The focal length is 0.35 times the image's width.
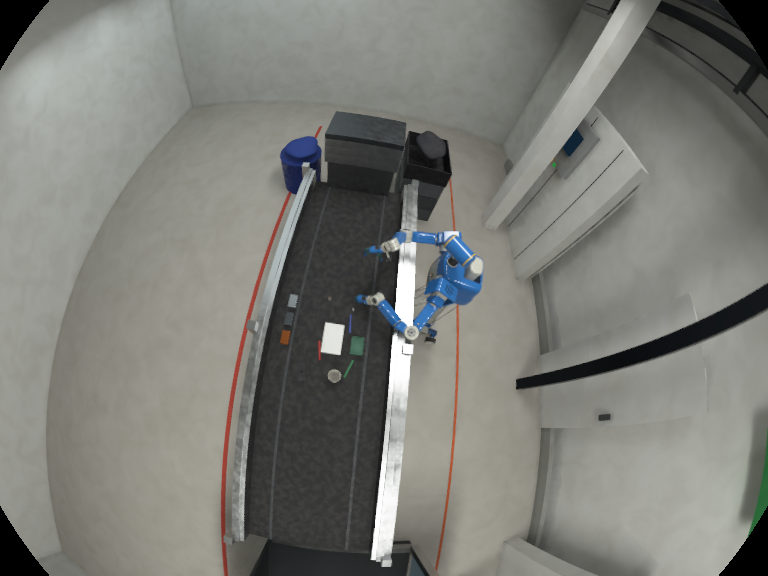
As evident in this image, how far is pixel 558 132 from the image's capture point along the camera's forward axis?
204.4cm

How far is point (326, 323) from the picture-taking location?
6.157ft

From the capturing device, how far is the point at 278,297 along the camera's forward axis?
186.3cm

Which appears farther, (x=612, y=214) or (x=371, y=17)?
(x=371, y=17)

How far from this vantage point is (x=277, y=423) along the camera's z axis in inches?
60.45

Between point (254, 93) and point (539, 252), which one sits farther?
point (254, 93)

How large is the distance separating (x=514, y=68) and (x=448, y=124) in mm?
1877

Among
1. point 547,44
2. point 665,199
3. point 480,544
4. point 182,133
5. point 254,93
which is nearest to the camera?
point 665,199

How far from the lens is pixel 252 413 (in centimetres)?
143.2

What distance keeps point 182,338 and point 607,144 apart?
4982 mm

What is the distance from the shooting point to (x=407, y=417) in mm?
2487

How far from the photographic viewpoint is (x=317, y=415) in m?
1.618

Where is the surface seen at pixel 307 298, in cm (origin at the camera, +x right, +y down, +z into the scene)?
(-57.5, 7.9, 194.2)

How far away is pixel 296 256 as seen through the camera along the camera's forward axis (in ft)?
6.775

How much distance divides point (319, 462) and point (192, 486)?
1.850 metres

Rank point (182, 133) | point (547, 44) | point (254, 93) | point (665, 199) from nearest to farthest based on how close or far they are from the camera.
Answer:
point (665, 199)
point (547, 44)
point (182, 133)
point (254, 93)

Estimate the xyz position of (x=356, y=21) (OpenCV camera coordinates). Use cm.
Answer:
(-45.9, -445.0, 282.9)

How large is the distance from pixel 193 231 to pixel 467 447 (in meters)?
4.291

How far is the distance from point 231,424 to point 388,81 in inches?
227.96

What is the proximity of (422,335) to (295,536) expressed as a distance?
2311 mm

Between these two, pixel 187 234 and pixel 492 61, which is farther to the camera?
pixel 492 61

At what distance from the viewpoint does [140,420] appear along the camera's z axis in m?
1.841

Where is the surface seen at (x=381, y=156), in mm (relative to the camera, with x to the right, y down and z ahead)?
(-21, -1081, 2006)
